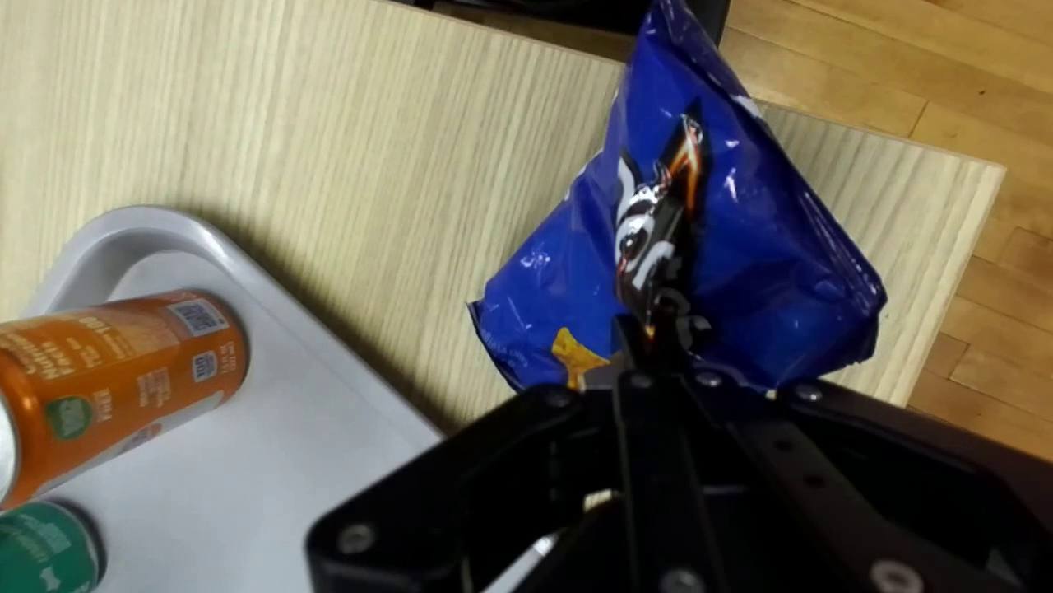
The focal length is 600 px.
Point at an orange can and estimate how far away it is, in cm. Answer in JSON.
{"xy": [122, 367], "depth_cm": 20.8}
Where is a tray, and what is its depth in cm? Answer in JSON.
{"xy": [206, 503], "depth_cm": 29.1}
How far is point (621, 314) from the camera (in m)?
0.166
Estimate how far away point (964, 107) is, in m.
0.873
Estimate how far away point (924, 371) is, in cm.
93.6
